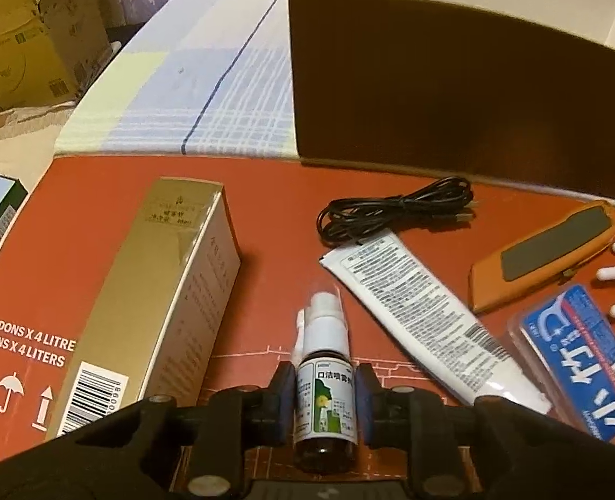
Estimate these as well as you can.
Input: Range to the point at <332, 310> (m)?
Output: 0.166 m.
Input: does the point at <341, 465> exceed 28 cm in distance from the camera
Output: No.
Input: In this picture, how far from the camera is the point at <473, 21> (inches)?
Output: 6.2 in.
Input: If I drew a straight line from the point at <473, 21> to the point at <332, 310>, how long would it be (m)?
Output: 0.152 m.
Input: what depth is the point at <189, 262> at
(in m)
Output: 0.154 m.
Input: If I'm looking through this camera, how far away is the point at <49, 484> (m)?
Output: 0.051 m.
